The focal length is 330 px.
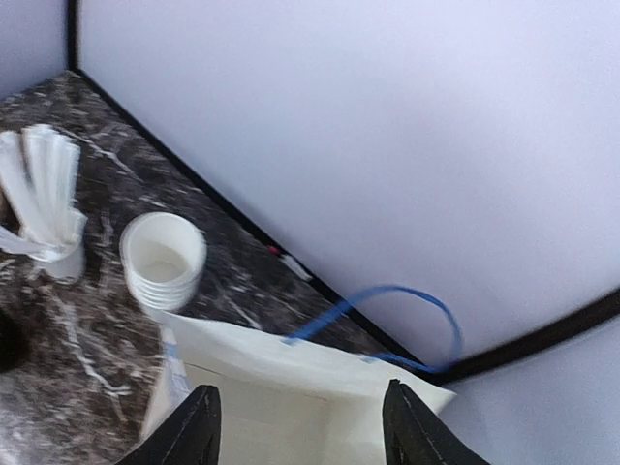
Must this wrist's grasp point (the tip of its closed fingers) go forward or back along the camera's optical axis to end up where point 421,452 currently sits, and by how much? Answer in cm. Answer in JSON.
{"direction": "back", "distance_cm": 3.3}

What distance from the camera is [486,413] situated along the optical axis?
0.441 metres

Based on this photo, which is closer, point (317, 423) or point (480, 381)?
point (317, 423)

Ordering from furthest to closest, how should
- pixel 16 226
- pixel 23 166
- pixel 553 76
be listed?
pixel 16 226
pixel 23 166
pixel 553 76

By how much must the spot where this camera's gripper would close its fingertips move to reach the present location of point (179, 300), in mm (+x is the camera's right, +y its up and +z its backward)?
(-141, -26, -269)

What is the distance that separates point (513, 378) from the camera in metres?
0.451

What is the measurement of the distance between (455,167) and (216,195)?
446 millimetres

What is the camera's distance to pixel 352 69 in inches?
14.99

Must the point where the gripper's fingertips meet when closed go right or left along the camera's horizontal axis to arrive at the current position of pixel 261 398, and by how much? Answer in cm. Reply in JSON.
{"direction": "left", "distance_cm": 6.1}

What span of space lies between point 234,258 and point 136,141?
33.7 centimetres

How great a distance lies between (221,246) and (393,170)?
0.326 meters

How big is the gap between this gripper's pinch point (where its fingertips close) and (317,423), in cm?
45.8

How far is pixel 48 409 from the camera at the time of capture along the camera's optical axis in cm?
32.8

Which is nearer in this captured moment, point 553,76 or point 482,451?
point 553,76

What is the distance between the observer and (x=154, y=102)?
617 millimetres

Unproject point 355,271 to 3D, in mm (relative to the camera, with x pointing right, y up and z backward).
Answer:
(96, -68, -581)

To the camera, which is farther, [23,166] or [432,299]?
[432,299]

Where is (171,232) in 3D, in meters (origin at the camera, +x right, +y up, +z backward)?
(-0.148, 0.000, -0.363)

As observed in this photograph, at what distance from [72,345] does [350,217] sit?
47.4 centimetres

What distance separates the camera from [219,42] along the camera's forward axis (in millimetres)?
458

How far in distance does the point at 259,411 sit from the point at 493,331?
0.402 meters

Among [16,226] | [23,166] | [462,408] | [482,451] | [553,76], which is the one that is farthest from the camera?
[462,408]

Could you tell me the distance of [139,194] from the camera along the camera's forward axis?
1.874 feet

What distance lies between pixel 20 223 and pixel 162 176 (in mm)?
293

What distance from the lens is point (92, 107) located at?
63.2 centimetres

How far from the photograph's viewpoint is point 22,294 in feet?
1.281

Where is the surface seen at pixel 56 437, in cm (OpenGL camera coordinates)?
(-33.8, -28.3, -31.2)
